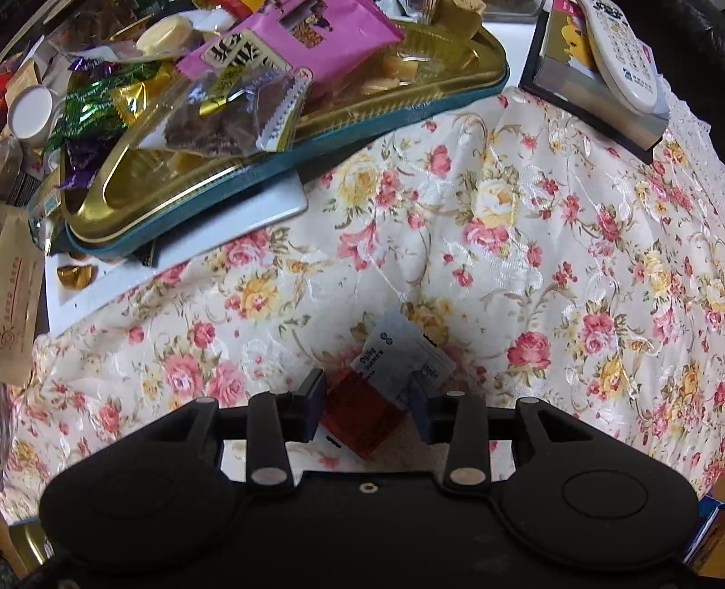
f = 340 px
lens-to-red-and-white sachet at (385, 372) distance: 174mm.
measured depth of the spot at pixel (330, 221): 181mm.
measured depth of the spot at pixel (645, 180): 183mm.
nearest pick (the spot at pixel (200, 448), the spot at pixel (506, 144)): The spot at pixel (200, 448).
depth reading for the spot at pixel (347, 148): 178mm.
